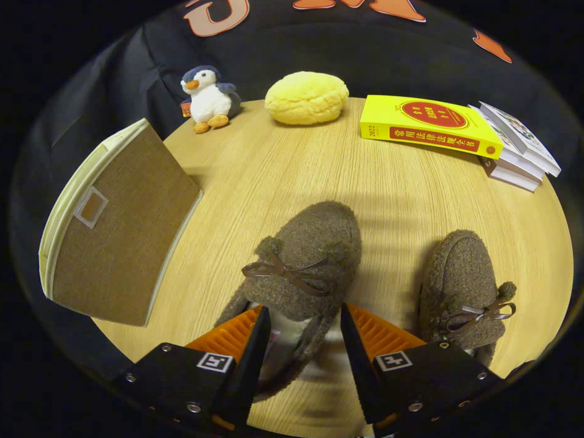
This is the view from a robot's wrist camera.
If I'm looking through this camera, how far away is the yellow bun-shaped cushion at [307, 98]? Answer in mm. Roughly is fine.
around 304 millimeters
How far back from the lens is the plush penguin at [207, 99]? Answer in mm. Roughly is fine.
around 390 millimeters
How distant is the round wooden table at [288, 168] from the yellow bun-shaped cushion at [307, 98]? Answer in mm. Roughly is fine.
around 156 millimeters
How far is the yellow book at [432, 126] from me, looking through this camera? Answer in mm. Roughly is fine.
around 247 millimeters
